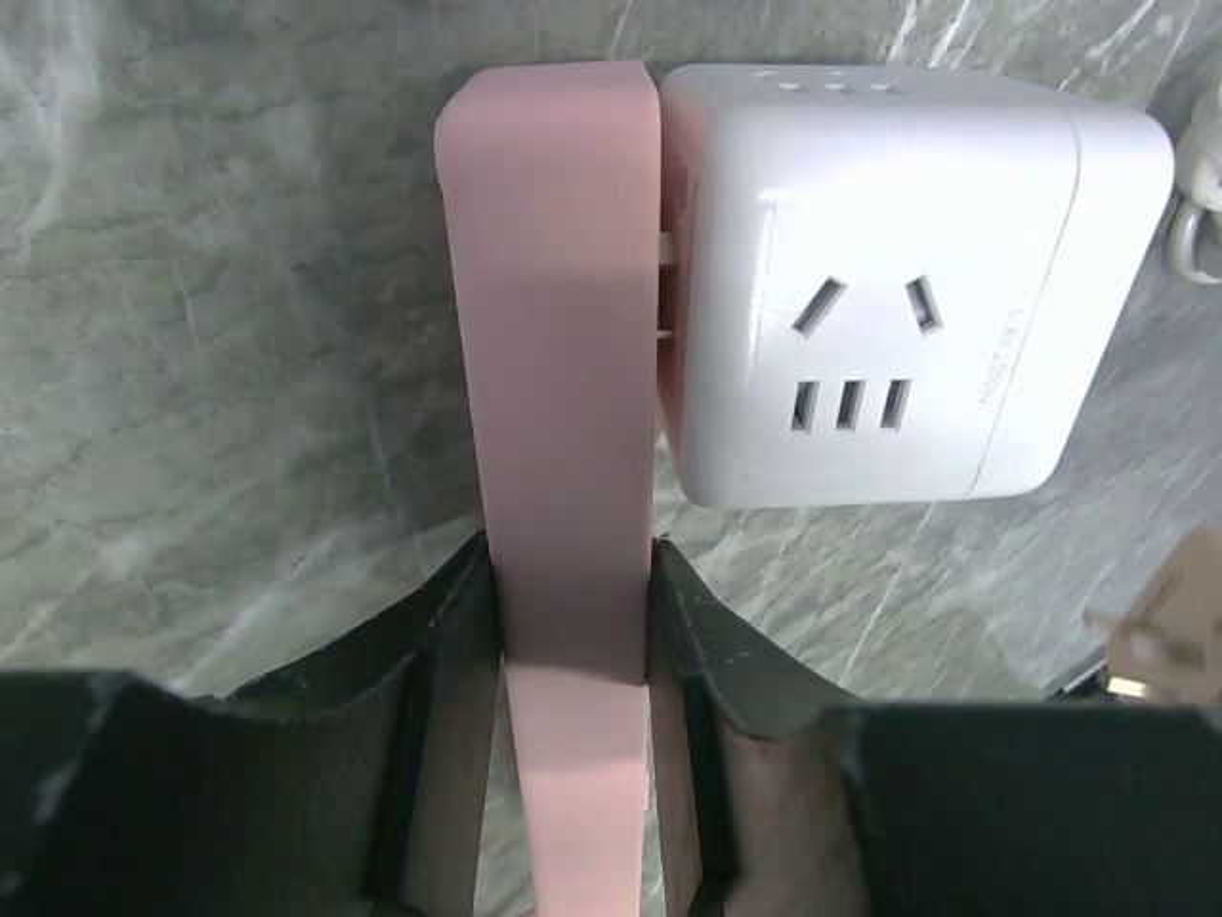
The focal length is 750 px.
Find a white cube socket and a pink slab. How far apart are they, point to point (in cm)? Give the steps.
White cube socket: pixel (909, 247), depth ≈ 9.9 cm
Pink slab: pixel (548, 161), depth ≈ 9.3 cm
Difference in the image plane ≈ 4.8 cm
Depth difference = 9.9 - 9.3 = 0.6 cm
Total distance = sqrt(difference in the image plane^2 + depth difference^2) = sqrt(4.8^2 + 0.6^2) = 4.8 cm
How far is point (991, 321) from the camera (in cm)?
10.7
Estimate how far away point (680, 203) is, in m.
0.103
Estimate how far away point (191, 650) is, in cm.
14.2
